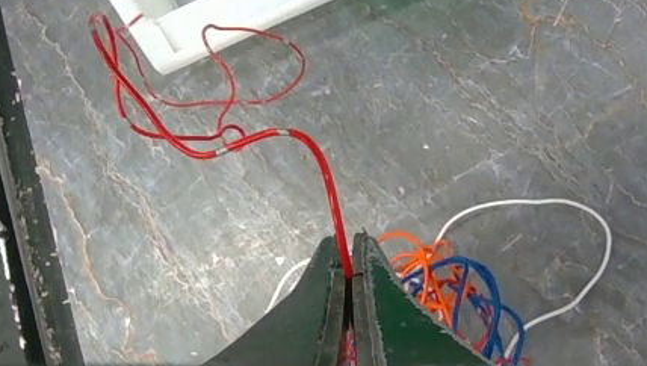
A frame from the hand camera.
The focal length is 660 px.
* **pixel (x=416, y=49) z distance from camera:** 35.4 centimetres
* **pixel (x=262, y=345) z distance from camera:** 8.6 centimetres
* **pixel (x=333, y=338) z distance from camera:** 8.9 centimetres
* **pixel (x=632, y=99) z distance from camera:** 31.6 centimetres
